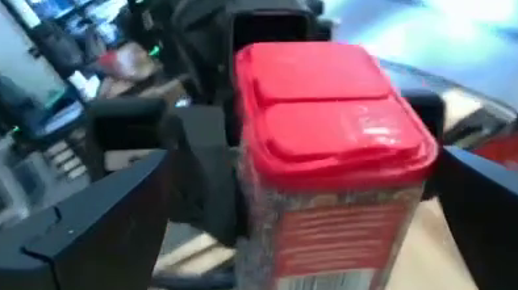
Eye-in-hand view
the red-lidded jar at (341, 147) position wrt fingertips - Right: 0.6 cm / up: 0.9 cm / back: 0.4 cm
